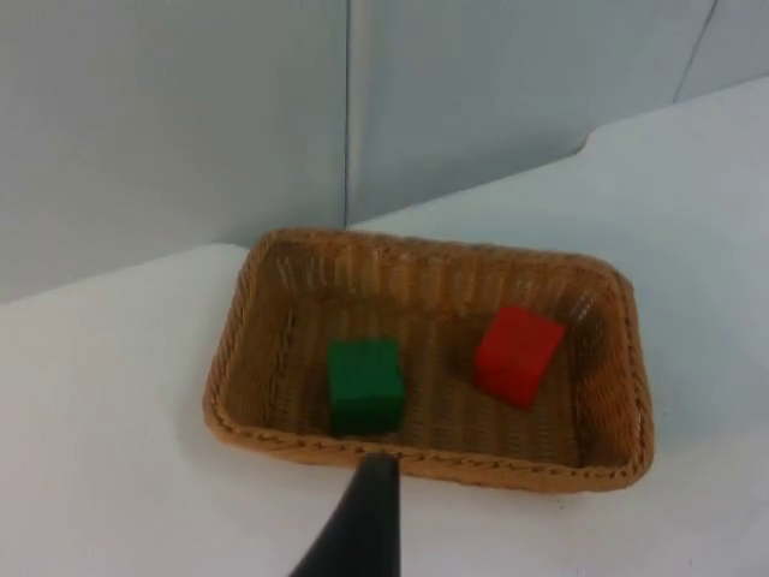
Between the red cube seen at (513, 354) and the basket seen at (314, 287), the bigger one in real life is the basket.
In the photo, the red cube seen at (513, 354) appears, relative to the green cube seen at (367, 393), more to the right.
The basket seen at (314, 287) is the target; the vertical direction the green cube seen at (367, 393) needs to travel in the image is up.
direction to move the red cube seen at (513, 354) to reach the basket seen at (314, 287), left or right: left
